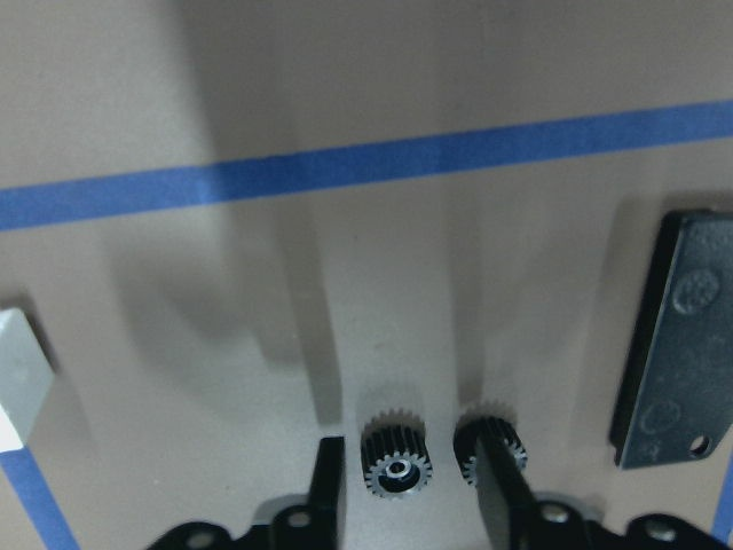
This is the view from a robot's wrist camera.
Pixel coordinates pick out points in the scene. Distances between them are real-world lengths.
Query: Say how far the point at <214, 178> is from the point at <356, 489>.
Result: approx. 11.3 centimetres
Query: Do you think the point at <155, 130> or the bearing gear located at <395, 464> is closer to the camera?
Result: the point at <155, 130>
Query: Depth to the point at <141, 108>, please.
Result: approx. 12.0 centimetres
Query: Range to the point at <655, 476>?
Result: approx. 19.7 centimetres
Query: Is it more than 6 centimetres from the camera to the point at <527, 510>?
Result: yes
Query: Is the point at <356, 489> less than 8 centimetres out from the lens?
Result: no
